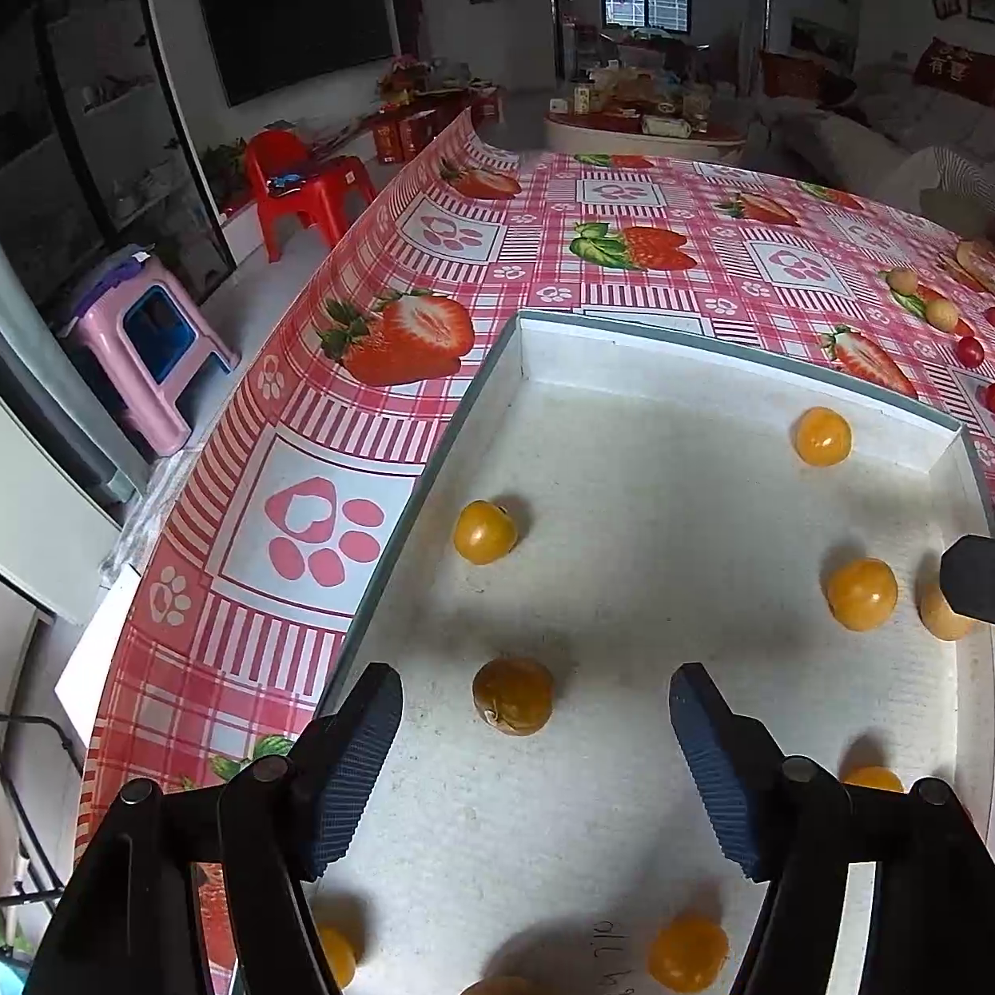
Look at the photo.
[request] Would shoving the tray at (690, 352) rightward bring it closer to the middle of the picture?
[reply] no
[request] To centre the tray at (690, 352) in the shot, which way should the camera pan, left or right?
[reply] right
